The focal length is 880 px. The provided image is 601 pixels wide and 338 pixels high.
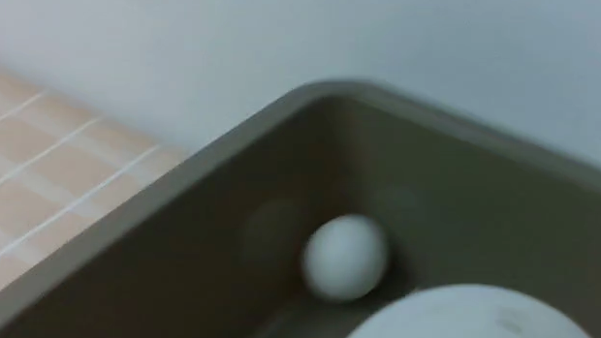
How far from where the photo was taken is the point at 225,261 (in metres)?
0.39

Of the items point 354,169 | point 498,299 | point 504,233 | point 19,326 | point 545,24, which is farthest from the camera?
point 354,169

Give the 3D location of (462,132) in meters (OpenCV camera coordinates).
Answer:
(0.072, -0.017, 0.390)

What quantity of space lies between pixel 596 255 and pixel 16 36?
16.52 inches

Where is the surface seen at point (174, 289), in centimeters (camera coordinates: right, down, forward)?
(-5.0, 4.9, 36.6)

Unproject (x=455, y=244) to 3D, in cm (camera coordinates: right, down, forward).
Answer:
(7.3, 3.6, 41.2)

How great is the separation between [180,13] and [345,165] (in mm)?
140

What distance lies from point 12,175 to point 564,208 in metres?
0.32

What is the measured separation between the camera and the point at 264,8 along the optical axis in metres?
0.46

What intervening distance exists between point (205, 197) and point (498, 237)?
13.3 cm

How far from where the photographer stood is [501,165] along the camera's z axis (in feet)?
1.25

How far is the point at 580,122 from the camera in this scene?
37.7cm

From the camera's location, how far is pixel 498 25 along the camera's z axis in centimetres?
37.9

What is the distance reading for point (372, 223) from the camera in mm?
434

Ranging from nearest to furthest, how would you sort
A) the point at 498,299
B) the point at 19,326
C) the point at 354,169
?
the point at 498,299, the point at 19,326, the point at 354,169

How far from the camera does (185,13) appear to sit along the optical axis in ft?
1.64

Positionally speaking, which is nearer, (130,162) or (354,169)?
(354,169)

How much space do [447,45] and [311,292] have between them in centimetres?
13.7

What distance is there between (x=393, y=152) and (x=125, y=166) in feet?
0.61

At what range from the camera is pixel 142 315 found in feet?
1.16

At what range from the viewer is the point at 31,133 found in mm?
565

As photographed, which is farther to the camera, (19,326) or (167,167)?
(167,167)

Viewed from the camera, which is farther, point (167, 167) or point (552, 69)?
point (167, 167)
